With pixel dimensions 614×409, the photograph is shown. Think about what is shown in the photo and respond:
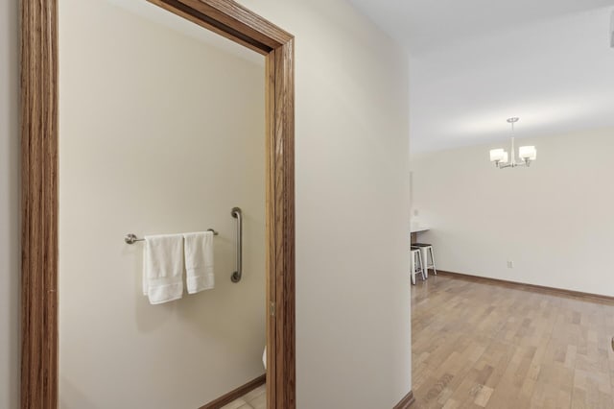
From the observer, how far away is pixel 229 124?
7.08 ft

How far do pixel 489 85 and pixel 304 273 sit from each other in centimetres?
253

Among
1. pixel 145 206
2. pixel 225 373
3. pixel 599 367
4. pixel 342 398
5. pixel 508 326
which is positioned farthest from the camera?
pixel 508 326

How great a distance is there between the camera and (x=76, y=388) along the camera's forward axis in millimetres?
1530

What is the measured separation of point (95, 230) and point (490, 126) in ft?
14.9

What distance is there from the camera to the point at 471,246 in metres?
5.48

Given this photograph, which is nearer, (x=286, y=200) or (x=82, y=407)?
(x=286, y=200)

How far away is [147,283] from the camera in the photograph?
5.59ft

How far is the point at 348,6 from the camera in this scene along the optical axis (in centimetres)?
155

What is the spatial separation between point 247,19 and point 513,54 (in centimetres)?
200

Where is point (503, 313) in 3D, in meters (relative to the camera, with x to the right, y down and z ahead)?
(2.44, 1.36, 3.77)

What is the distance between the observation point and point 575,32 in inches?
72.0

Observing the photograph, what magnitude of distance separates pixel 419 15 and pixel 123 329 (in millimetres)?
2369

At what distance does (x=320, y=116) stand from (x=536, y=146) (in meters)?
4.92

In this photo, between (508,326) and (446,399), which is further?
(508,326)

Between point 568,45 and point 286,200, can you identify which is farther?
point 568,45

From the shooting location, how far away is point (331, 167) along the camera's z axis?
1.44 m

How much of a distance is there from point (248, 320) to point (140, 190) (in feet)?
3.98

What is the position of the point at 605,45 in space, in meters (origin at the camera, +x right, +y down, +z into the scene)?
(1.96, -1.04, 1.99)

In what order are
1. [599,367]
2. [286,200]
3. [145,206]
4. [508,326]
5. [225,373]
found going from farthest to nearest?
1. [508,326]
2. [599,367]
3. [225,373]
4. [145,206]
5. [286,200]

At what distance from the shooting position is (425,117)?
372 centimetres

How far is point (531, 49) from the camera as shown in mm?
2047

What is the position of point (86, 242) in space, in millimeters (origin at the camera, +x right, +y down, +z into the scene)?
(-1125, 194, 1548)
